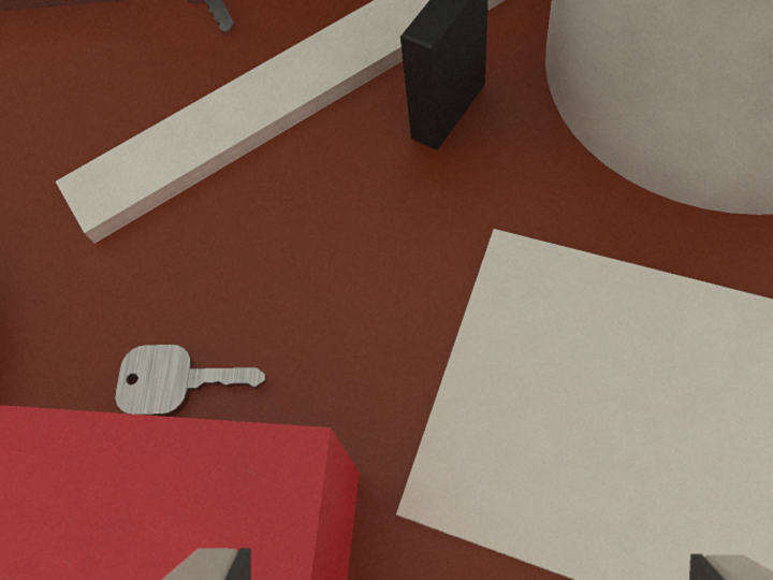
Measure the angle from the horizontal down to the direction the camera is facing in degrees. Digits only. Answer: 63
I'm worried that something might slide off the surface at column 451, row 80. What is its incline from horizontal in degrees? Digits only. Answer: 90
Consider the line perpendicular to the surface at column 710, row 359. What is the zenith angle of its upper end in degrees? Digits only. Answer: 0
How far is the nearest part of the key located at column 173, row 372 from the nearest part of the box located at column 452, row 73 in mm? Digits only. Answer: 101
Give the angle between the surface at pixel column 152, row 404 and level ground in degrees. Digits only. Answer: 0
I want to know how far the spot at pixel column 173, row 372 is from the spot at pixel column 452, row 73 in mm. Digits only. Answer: 133
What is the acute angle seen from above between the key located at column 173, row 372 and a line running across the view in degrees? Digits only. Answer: 1
